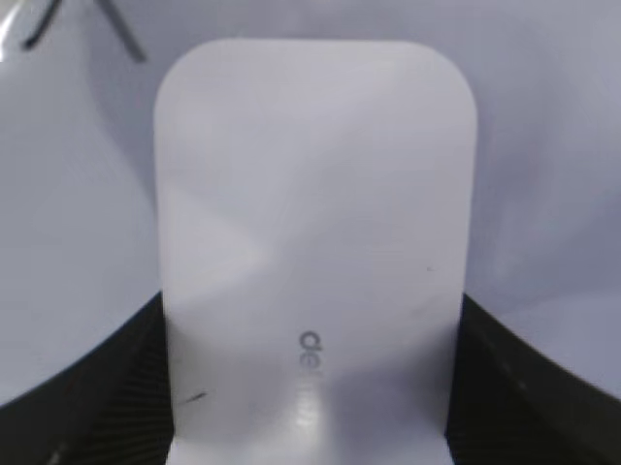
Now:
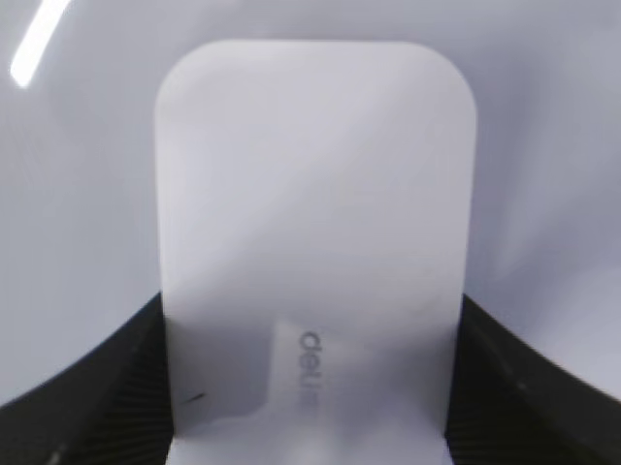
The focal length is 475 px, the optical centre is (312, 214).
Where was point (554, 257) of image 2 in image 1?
out of view
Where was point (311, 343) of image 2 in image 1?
moved
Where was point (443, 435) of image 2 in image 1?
moved
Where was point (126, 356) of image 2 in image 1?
on the gripper
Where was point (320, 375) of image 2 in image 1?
moved
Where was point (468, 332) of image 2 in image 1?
on the gripper
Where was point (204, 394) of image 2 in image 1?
moved
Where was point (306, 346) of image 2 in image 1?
moved
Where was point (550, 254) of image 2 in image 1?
out of view
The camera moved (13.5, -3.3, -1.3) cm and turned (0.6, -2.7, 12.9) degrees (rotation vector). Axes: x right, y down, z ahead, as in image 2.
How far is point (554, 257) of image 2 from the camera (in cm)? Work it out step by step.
In image 1: out of view, so can't triangulate
Estimated depth ≈ 12.6 cm
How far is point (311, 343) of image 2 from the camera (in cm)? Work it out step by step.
In image 1: it moved, so can't triangulate
Estimated depth ≈ 9.9 cm
